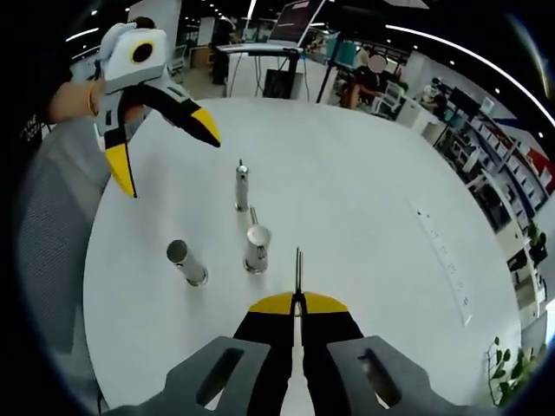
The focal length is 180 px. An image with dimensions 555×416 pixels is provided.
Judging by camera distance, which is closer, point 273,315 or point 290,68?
point 273,315

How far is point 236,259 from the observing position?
0.190 m

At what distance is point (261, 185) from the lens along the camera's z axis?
262 mm

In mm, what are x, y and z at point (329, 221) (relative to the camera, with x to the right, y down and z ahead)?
(56, 13, 248)

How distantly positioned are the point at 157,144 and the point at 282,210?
287 mm

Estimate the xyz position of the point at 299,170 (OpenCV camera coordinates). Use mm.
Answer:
(18, -69, 301)

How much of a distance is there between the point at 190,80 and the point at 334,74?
3.061 metres

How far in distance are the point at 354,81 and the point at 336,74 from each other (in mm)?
275

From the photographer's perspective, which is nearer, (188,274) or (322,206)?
(188,274)

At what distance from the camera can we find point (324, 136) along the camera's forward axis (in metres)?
0.397

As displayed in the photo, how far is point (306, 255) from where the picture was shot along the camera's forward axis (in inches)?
8.29

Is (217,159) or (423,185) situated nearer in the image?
(217,159)

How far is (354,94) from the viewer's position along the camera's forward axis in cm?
174.7

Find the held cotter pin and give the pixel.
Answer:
[298, 270]

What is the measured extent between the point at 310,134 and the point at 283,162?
0.135 meters

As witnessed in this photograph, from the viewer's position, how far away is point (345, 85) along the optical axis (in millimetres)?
1822

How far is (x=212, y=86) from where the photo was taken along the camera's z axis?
2.485 meters

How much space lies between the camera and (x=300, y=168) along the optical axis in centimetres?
30.4
